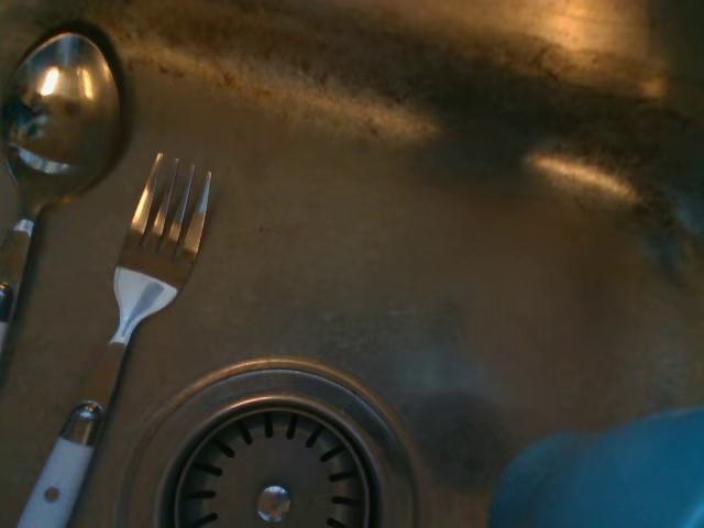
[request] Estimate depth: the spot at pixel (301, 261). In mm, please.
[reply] 274 millimeters
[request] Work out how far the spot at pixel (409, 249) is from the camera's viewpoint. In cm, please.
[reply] 27.6 centimeters
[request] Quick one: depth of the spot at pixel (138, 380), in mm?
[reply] 267 millimeters
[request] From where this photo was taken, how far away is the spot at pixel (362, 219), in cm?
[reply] 27.7 centimeters
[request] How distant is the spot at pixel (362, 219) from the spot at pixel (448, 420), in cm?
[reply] 9.1 centimeters
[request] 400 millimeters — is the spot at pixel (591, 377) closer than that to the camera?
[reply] yes
